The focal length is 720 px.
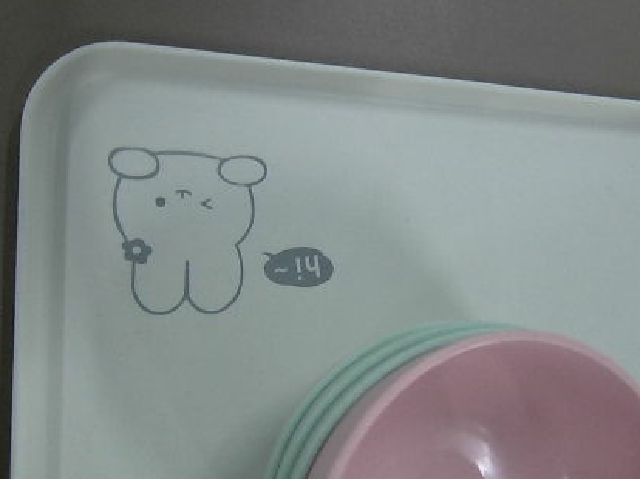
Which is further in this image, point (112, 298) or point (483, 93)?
point (483, 93)

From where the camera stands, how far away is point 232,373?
0.284 metres

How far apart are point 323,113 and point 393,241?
0.061 m

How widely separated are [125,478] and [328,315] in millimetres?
100

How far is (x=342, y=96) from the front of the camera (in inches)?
11.93

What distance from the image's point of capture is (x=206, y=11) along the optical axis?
0.959ft

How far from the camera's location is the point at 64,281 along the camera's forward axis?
0.271 metres

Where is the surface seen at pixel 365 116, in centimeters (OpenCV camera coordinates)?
(1.9, -5.1, 30.5)

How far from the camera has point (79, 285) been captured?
0.272 m

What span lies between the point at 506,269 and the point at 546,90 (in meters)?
0.085

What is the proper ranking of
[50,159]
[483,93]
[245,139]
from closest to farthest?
[50,159] < [245,139] < [483,93]

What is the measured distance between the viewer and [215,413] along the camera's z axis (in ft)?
0.921

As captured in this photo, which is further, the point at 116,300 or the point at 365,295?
the point at 365,295

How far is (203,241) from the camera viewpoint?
28.5 cm

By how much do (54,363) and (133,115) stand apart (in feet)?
0.321

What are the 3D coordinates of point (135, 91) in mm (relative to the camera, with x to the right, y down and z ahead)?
(-70, -56, 283)

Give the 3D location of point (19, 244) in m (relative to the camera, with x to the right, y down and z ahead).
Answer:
(-0.108, 0.002, 0.266)

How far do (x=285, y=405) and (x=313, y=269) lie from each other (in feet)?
0.185

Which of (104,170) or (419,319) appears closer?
(104,170)

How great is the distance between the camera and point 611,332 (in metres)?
0.327

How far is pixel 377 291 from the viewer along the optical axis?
30.1 cm

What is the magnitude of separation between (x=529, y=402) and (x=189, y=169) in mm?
157

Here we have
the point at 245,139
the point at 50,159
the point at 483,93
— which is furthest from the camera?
the point at 483,93
